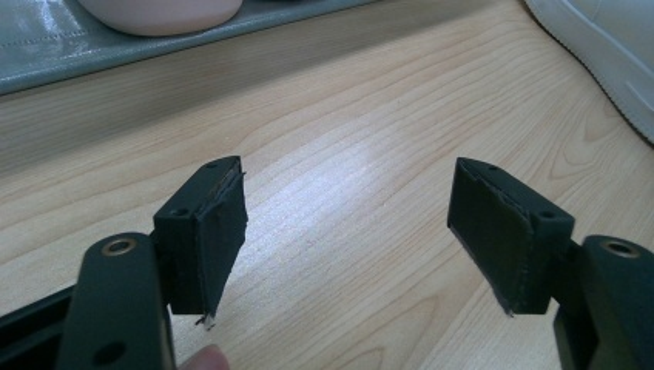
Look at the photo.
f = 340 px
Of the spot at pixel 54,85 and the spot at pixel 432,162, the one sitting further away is the spot at pixel 432,162.
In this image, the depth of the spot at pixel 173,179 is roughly 161 mm.
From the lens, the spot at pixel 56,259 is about 131 mm away.
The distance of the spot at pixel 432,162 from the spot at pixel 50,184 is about 200 mm.
